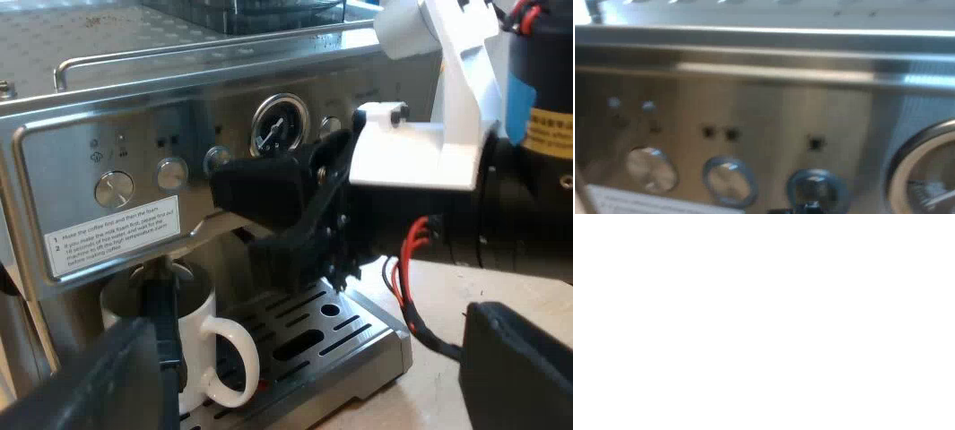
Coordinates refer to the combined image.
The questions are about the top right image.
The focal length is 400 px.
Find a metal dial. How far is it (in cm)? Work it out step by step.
Position in the image: (651, 168)
Opposite edges: (635, 148), (665, 191)
Apparent size = √((665 - 635)² + (191 - 148)²) = 52 px
Physical size ≈ 1.9 cm
Depth = focal length · physical size / apparent size = 400 · 1.9 / 52 = 14.6 cm
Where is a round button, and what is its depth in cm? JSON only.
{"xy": [817, 193], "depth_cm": 12.5}
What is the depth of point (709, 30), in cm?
10.9
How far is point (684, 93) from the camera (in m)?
0.12
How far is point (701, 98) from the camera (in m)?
0.12
